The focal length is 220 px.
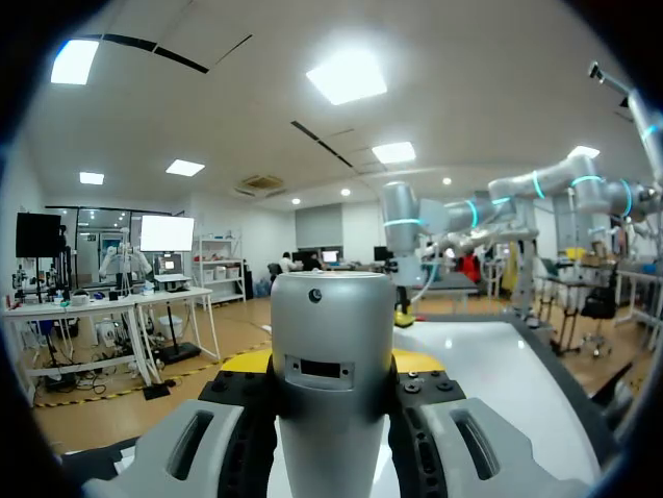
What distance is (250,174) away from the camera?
383.7 centimetres

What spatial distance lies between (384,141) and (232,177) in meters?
2.862

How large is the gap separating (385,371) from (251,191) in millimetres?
5229

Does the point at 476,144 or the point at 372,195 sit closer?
the point at 476,144

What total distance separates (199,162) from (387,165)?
10.754 feet

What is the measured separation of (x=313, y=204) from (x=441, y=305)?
403.4cm

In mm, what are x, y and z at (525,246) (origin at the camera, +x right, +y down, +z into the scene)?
(1985, -50, 1619)

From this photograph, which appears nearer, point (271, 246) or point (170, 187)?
point (170, 187)

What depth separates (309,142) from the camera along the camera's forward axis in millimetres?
2894

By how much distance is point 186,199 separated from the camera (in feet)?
13.982

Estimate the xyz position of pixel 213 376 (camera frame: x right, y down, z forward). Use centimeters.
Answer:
(-104.1, 110.4, 149.6)

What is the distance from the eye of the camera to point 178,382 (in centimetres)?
126.8

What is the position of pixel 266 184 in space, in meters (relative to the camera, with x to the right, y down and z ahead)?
(-1.390, -1.384, 4.482)

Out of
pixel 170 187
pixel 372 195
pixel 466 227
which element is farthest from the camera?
pixel 372 195

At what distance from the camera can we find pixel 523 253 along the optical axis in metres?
1.645

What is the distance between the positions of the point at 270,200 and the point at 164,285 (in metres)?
3.999

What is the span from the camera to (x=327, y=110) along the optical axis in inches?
85.46

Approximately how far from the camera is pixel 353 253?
5.430 meters

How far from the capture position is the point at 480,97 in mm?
1555

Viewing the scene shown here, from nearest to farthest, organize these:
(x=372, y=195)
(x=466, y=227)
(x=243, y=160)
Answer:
(x=466, y=227)
(x=243, y=160)
(x=372, y=195)

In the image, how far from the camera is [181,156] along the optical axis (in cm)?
264.9

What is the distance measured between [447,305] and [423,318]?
313.6cm

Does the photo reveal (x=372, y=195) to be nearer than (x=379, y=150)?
No
